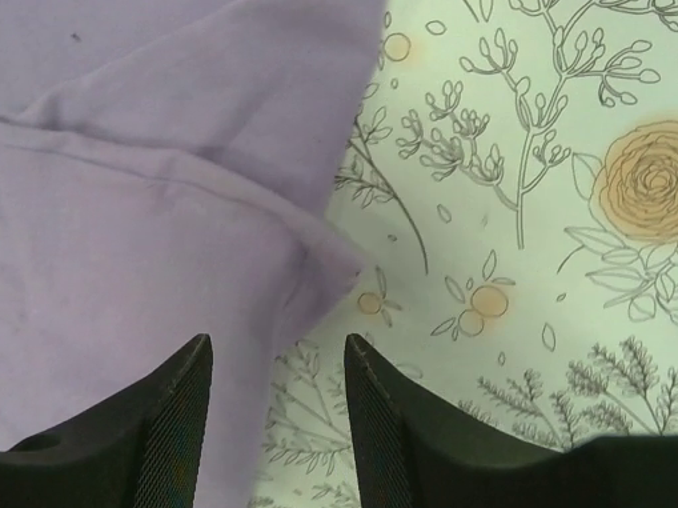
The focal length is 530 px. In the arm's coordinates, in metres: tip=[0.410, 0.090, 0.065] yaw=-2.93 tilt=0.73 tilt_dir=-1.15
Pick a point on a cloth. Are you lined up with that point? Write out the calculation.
Cloth: pixel (48, 244)
Spot straight below the gripper: (302, 308)
Offset right in the image ~ -0.105 m
Offset up in the image ~ 0.022 m
Image right, in the arm's axes = (cos(yaw), sin(yaw)) = (cos(-2.93), sin(-2.93)) = (-0.978, -0.210)
Image up, in the arm's axes = (-sin(yaw), cos(yaw)) = (0.210, -0.978)
Move = offset right * image right + offset up * image up = -0.105 * (-0.978, -0.210) + 0.022 * (0.210, -0.978) = (0.107, 0.001) m
Target = tip + move = (0.410, 0.090) + (0.107, 0.001) = (0.517, 0.091) m
Length of the move = sqrt(0.107**2 + 0.001**2) = 0.107 m
Lined up (within 0.02 m)? 0.107 >= 0.02, so no
